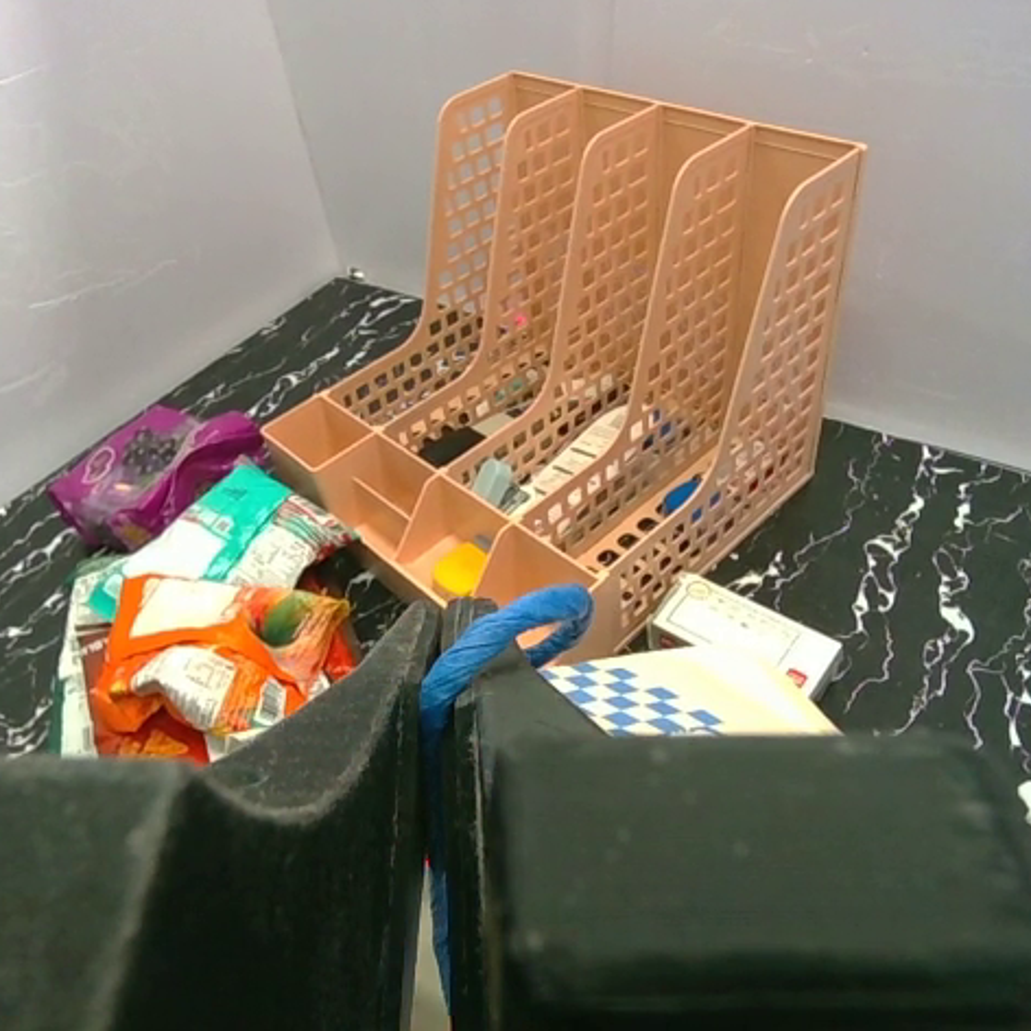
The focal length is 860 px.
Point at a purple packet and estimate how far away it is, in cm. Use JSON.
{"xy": [169, 455], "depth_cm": 72.2}
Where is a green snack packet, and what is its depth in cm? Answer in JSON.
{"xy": [202, 547], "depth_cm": 62.9}
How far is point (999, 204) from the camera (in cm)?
60.6
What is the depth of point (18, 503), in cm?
82.6
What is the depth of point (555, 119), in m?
0.659
